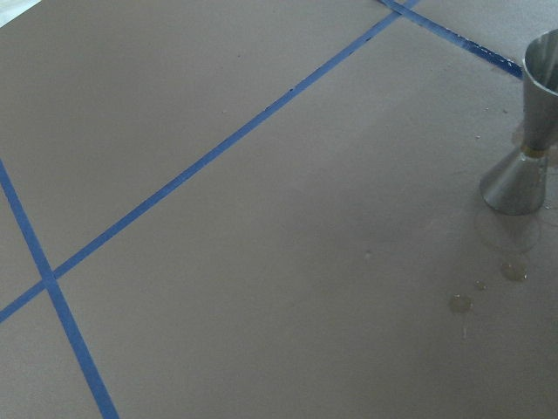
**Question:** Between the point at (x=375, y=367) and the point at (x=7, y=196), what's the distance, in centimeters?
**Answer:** 37.2 cm.

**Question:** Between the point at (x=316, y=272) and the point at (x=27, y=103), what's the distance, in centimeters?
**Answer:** 38.5 cm.

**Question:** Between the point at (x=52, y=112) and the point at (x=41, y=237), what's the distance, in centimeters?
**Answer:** 15.3 cm.

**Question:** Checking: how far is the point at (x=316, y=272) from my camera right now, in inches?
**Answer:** 11.5 in.

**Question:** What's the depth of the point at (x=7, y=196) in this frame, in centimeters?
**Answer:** 39.4 cm.

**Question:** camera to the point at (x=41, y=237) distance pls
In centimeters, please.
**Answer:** 36.2 cm.

